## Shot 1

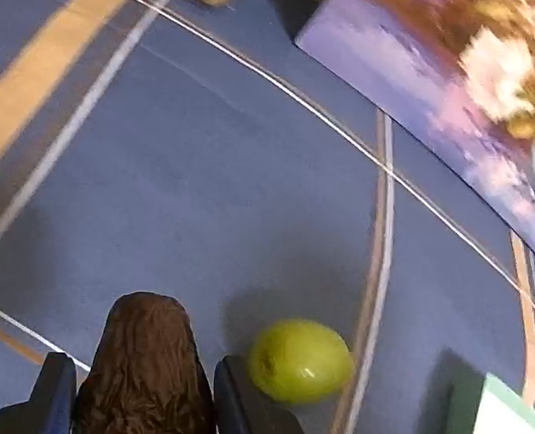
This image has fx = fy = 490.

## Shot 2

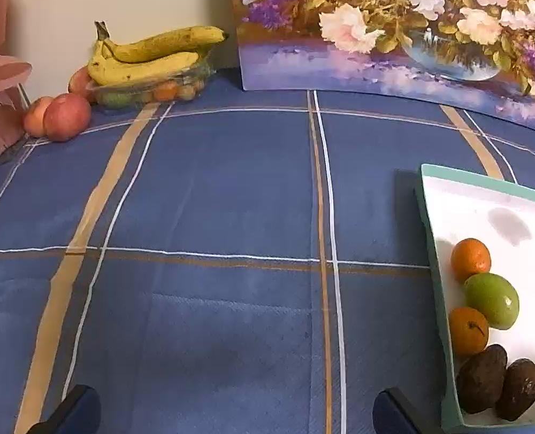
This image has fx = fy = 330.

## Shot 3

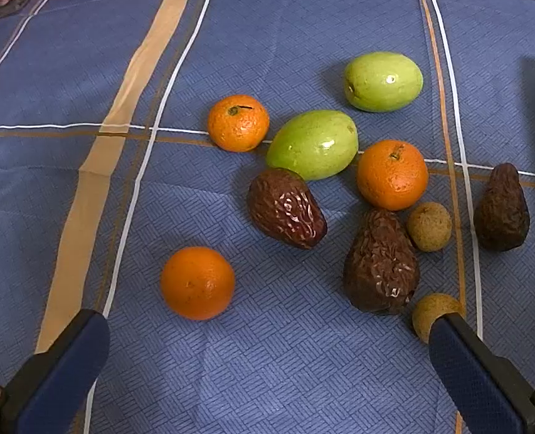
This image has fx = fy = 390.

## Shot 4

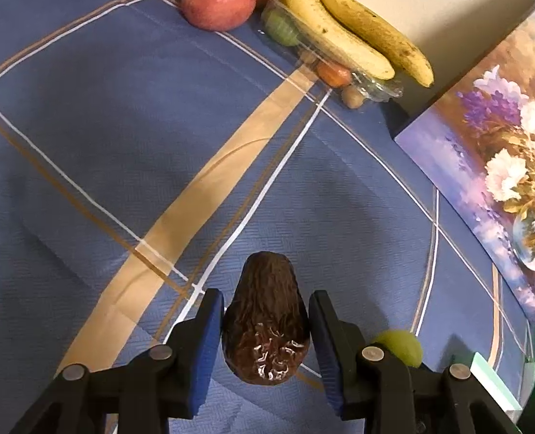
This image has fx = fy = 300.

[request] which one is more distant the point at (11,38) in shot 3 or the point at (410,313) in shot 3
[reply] The point at (11,38) in shot 3 is the farther one.
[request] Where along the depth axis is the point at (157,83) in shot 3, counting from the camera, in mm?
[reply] Looks like 262 millimetres.
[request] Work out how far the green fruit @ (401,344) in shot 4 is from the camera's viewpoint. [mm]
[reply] 191 millimetres or so.
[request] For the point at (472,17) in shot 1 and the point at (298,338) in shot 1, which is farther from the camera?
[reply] The point at (472,17) in shot 1, it's more distant.
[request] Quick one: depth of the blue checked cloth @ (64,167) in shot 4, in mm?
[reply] Around 153 millimetres.
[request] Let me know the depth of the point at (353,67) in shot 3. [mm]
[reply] 213 millimetres, roughly.
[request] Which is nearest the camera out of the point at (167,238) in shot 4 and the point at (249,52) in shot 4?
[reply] Closer: the point at (167,238) in shot 4
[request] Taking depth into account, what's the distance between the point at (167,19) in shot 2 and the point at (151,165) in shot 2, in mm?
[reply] roughly 291 millimetres
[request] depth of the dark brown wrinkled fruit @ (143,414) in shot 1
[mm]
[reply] It's about 98 millimetres away.
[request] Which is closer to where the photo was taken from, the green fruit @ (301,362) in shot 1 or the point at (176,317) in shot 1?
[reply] Going with the point at (176,317) in shot 1.
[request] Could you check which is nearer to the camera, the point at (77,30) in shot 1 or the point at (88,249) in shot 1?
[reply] The point at (88,249) in shot 1 sits closer.
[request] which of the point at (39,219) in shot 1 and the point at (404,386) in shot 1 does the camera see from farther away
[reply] Looks like the point at (404,386) in shot 1.
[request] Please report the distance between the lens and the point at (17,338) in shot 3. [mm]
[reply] About 192 millimetres from the camera.
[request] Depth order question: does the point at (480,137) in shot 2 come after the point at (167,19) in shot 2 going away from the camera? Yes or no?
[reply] No.
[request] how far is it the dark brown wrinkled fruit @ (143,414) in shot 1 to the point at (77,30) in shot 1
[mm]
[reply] Somewhere around 227 millimetres.
